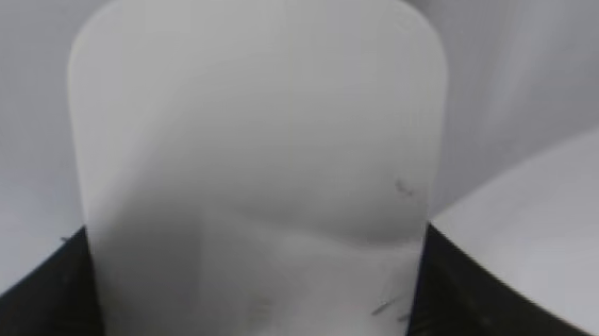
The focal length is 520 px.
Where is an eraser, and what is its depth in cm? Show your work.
Position in the image: (259, 164)
Endpoints: (81, 194), (429, 194)
Size in pixels = 429 - 81 = 348 px
Real size ≈ 6.2 cm
Distance from the camera = focal length × real size / size in pixels = 520 × 6.2 / 348 = 9.3 cm
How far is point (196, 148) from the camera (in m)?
0.090
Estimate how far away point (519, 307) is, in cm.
7.8
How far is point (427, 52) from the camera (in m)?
0.084
